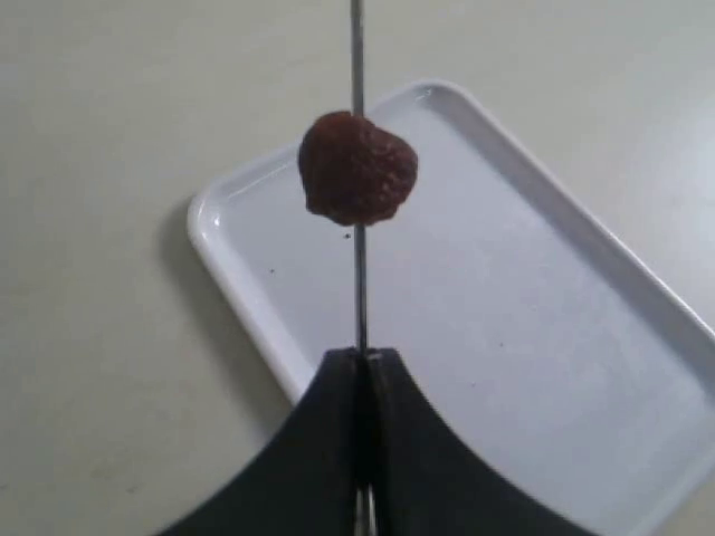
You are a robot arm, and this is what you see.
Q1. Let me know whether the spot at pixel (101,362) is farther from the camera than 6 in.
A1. Yes.

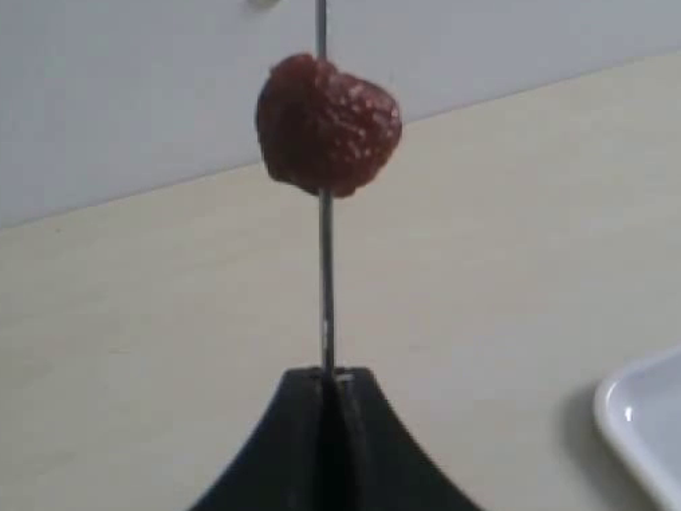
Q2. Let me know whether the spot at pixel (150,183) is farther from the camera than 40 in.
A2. No.

